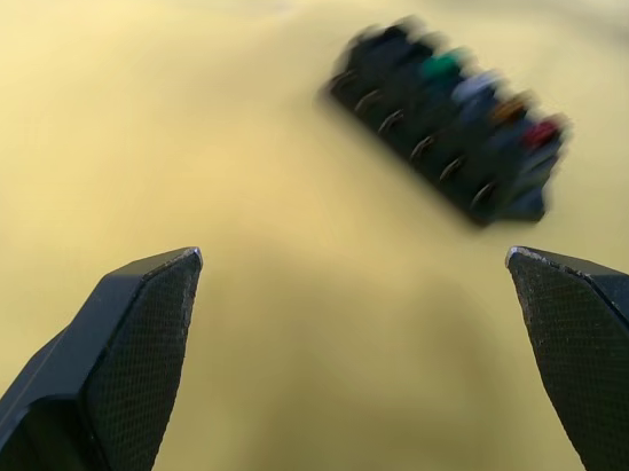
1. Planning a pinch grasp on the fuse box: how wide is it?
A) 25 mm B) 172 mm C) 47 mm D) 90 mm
C)
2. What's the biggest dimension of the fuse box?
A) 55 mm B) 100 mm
B)
